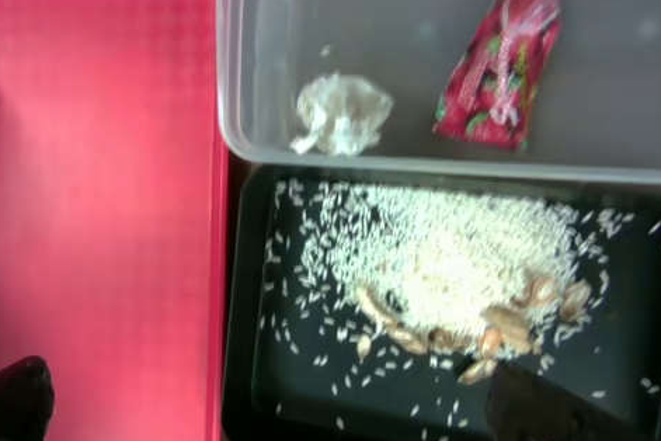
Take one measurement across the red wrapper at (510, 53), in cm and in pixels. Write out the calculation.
Physical span ≈ 4.3 cm
Edge pixels: (472, 42), (545, 63)
Span in the image = sqrt((545 - 472)^2 + (63 - 42)^2) = 76 px
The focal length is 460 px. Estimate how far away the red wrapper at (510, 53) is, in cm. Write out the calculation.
Distance = focal length * physical span / span in the image = 460 * 4.3 / 76 = 26.0 cm
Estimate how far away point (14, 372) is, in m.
0.083
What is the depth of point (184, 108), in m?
0.320
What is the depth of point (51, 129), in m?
0.344
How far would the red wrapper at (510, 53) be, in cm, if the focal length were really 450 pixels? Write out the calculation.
Distance = focal length * physical span / span in the image = 450 * 4.3 / 76 = 25.5 cm
